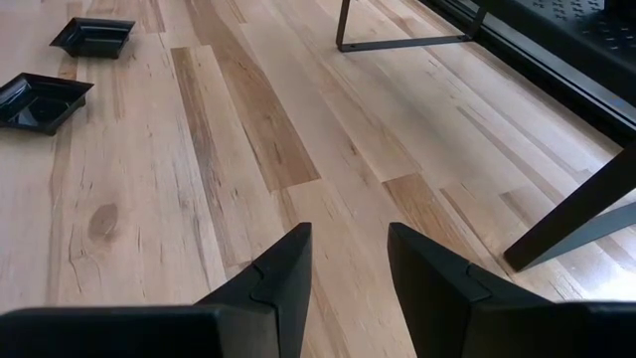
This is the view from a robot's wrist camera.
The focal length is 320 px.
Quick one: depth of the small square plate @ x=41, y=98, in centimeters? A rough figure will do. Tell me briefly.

Estimated at 27 centimetres.

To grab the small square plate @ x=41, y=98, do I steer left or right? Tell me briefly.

Looks like left.

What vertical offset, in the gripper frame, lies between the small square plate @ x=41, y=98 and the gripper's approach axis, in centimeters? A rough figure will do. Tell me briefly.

Nudge it 3 centimetres up.

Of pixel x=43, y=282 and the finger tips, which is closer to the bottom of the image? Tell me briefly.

Pixel x=43, y=282 is closer to the bottom edge than the finger tips.

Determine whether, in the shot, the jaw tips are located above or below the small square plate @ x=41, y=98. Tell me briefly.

The jaw tips appear below the small square plate @ x=41, y=98 in the shot.

